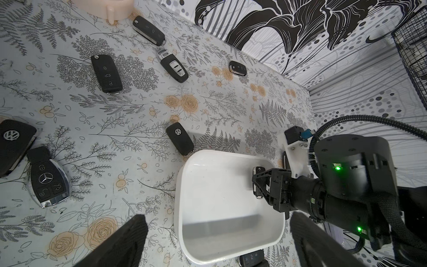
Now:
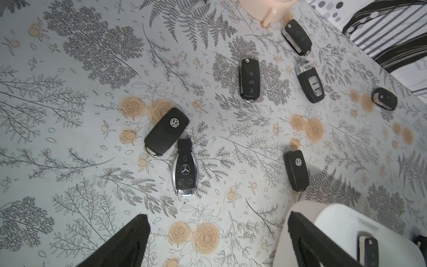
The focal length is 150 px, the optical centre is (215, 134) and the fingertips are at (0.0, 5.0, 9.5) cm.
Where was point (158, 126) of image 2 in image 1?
out of view
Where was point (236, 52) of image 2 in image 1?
[85, 51]
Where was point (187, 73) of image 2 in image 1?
[21, 81]
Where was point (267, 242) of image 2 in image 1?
[172, 206]
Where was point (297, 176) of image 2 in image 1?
[180, 143]
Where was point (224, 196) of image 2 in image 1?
[112, 186]
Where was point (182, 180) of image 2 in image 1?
[46, 190]
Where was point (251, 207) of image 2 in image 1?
[147, 184]
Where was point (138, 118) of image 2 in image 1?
out of view
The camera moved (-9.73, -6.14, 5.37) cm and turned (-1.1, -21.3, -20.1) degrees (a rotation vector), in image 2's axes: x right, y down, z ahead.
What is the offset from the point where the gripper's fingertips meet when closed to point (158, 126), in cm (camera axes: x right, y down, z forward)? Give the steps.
Match in image 1: out of view, so can't triangulate
Estimated depth ≈ 20.3 cm
Right of the camera = (x − centre x) × depth / focal length = (158 − 215) × 20.3 / 150 = -7.7 cm
Down from the camera = (y − centre y) × depth / focal length = (126 − 134) × 20.3 / 150 = -1.1 cm
Offset = (right, down, depth) − fingertips = (-7.7, -1.1, 20.3) − (0.0, 5.0, 9.5) = (-7.7, -6.1, 10.8) cm
Would closing now pinch that exact spot? no
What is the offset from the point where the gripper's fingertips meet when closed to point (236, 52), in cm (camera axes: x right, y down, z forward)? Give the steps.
Match in image 1: (85, 51)
Lens distortion: small
Corrected for the turn = (85, 51) rotated by (1.1, 21.3, 20.1) degrees = (188, 37)
Shift in x = 188 − 236 = -48 px
Pixels from centre = 188 − 215 = -27 px
Depth = (focal length × move right − pixels from centre × move ahead) / shift = (150 × (-9.73) − (-27) × 5.37) / (-48) = (-1459.5 − (-144.99)) / (-48) = -1314.51 / (-48) = 27.4 cm
Right of the camera ≈ 3.7 cm
Down from the camera ≈ -13.9 cm
Offset = (right, down, depth) − fingertips = (3.7, -13.9, 27.4) − (0.0, 5.0, 9.5) = (3.7, -18.9, 17.9) cm
Would closing now pinch that exact spot? no
